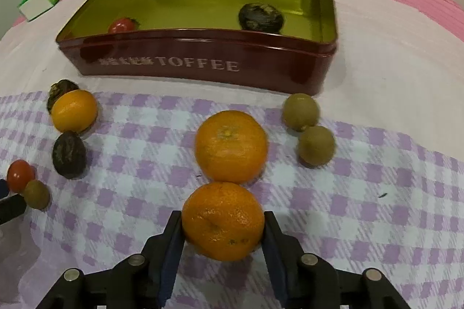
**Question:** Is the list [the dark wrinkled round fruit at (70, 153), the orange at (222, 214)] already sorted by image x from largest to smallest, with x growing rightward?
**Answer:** no

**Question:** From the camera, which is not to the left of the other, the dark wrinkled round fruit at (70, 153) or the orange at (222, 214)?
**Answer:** the orange

